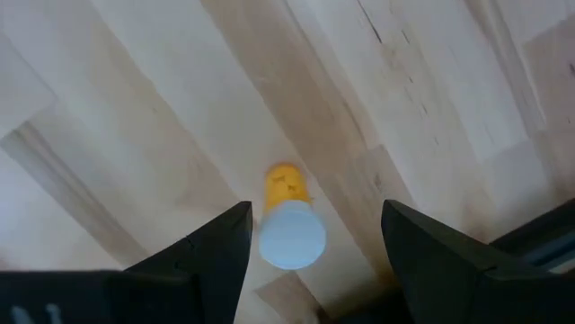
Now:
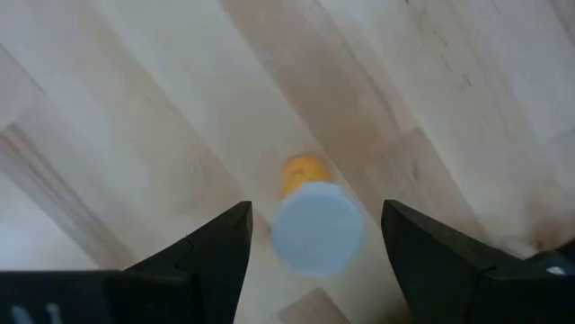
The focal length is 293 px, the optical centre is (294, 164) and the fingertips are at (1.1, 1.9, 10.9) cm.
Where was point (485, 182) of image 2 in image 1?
[432, 191]
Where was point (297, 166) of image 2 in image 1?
[279, 174]
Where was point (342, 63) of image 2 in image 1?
[322, 89]
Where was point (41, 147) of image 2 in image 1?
[52, 142]
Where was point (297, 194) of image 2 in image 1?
[278, 203]
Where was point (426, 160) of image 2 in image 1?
[386, 171]
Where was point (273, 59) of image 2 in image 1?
[264, 82]
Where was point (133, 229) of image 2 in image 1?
[133, 216]
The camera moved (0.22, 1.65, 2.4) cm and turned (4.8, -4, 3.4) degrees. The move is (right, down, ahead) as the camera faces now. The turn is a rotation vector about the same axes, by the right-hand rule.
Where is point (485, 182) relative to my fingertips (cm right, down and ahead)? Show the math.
In image 1: (432, 191)
Lens distortion: small
Corrected for the turn = (432, 191) rotated by (-4.8, 4, -3.4) degrees = (462, 208)
Shift in y = 208 - 182 = 26 px
Pixels from centre = 208 - 164 = 44 px
Depth = (focal length * move down - pixels from centre * move ahead) / shift = (293 * 1.65 - 44 * 2.4) / 26 = (483.45 - 105.6) / 26 = 377.85 / 26 = 14.5 cm
Right of the camera = (x - centre x) * depth / focal length = (485 - 294) * 14.5 / 293 = 9.5 cm
Down from the camera = (y - centre y) * depth / focal length = (182 - 164) * 14.5 / 293 = 0.9 cm
Offset = (right, down, depth) - fingertips = (9.5, 0.9, 14.5) - (1.1, 1.9, 10.9) = (8.4, -1.0, 3.6) cm
Between the fingers? no
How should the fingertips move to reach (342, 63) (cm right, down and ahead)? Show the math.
In image 1: (322, 89)
Lens distortion: small
Corrected for the turn = (322, 89) rotated by (-4.8, 4, -3.4) degrees = (338, 112)
Shift in y = 112 - 63 = 49 px
Pixels from centre = 112 - 164 = -52 px
Depth = (focal length * move down - pixels from centre * move ahead) / shift = (293 * 1.65 - (-52) * 2.4) / 49 = (483.45 - (-124.8)) / 49 = 608.25 / 49 = 12.4 cm
Right of the camera = (x - centre x) * depth / focal length = (342 - 294) * 12.4 / 293 = 2.0 cm
Down from the camera = (y - centre y) * depth / focal length = (63 - 164) * 12.4 / 293 = -4.3 cm
Offset = (right, down, depth) - fingertips = (2.0, -4.3, 12.4) - (1.1, 1.9, 10.9) = (0.9, -6.2, 1.5) cm
Between the fingers? no
